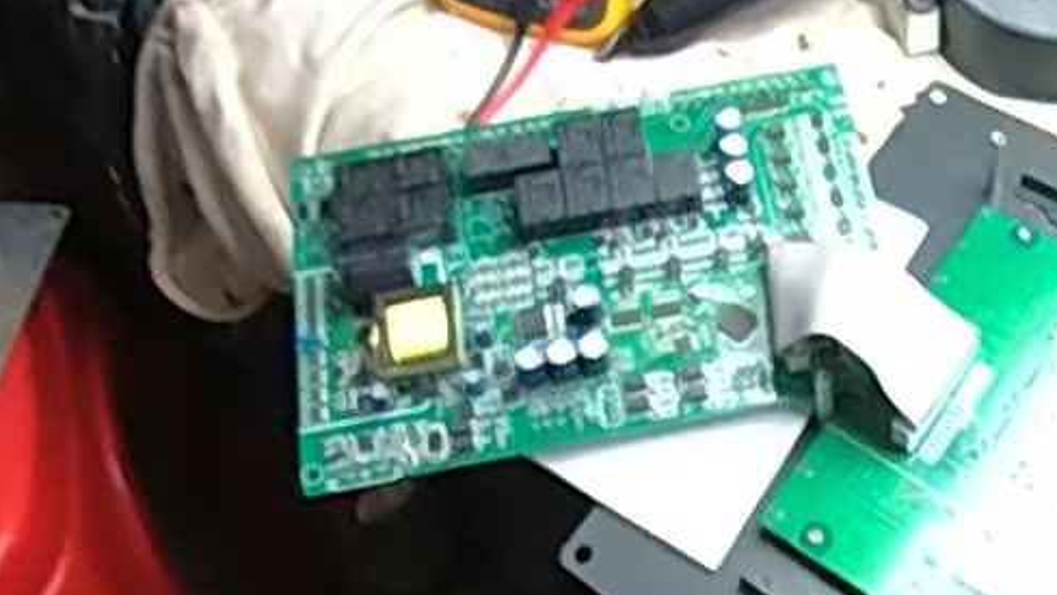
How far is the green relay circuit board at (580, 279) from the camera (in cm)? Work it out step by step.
Edge pixels: (292, 331), (872, 228)
True size ≈ 19.9 cm
Size in pixels = √((872 - 292)² + (331 - 228)²) = 589 px
Focal length ≈ 1270 px
Distance from the camera = focal length · true size / size in pixels = 1270 · 19.9 / 589 = 42.9 cm
